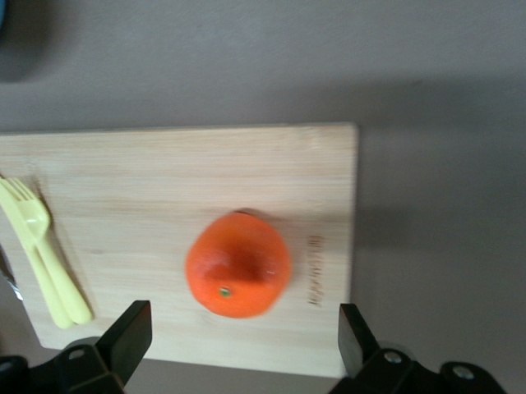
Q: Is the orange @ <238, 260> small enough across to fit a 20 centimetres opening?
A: Yes
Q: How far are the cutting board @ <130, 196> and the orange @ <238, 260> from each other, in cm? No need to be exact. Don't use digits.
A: Twelve centimetres
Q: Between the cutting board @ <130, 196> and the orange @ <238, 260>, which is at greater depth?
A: The cutting board
